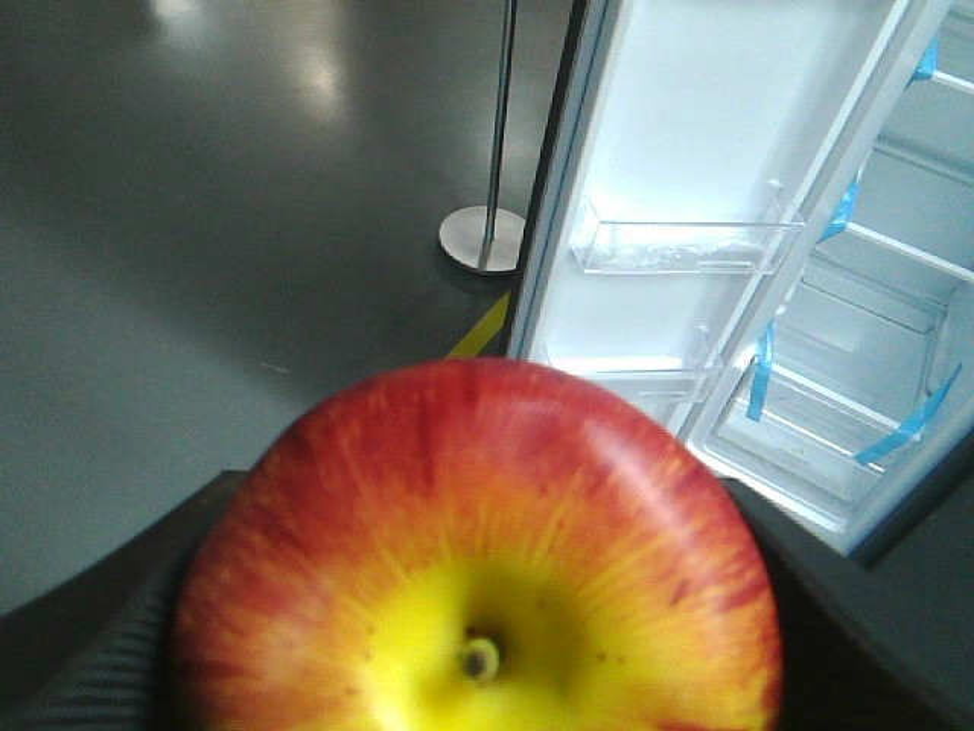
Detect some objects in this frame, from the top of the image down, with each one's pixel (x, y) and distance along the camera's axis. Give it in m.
- white open refrigerator: [751, 223], 0.967 m
- metal stand with round base: [461, 233], 2.019 m

